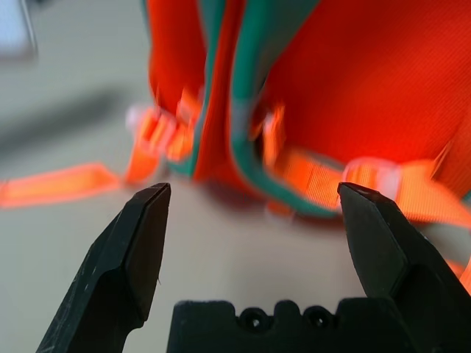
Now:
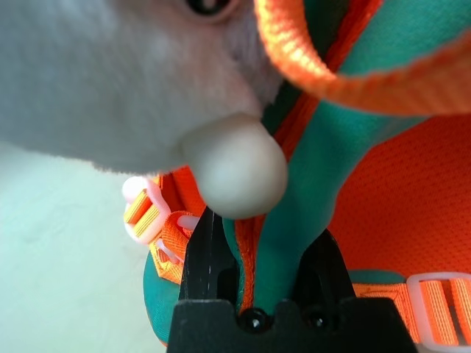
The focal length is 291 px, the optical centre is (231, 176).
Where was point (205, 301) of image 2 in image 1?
on the gripper
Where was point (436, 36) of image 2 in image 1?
out of view
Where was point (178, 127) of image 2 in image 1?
out of view
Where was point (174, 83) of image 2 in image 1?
out of view
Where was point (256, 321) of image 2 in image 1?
on the gripper
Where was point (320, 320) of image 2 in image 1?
on the gripper
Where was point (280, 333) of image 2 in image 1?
on the gripper
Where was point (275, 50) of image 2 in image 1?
out of view
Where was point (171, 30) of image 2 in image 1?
out of view
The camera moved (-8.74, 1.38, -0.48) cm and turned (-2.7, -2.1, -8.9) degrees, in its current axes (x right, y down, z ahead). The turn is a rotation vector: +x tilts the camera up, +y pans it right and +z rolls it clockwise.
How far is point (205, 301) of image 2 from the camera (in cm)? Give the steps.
Same point in image 1: it moves with the camera, so can't triangulate
Depth by eye ≈ 6.5 cm
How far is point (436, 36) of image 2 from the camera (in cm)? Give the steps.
Same point in image 1: out of view, so can't triangulate
Depth by eye ≈ 4.6 cm
